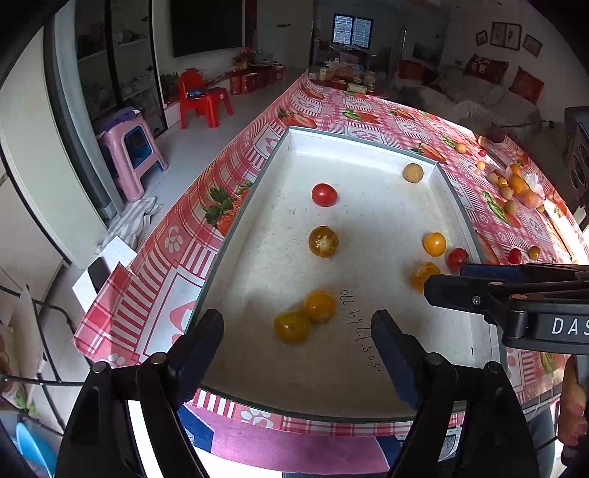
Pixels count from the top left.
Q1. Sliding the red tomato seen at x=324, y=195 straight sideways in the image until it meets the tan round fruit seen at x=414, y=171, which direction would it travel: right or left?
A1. Right.

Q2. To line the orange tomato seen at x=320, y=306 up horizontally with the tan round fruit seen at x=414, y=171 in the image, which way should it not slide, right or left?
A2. Left.

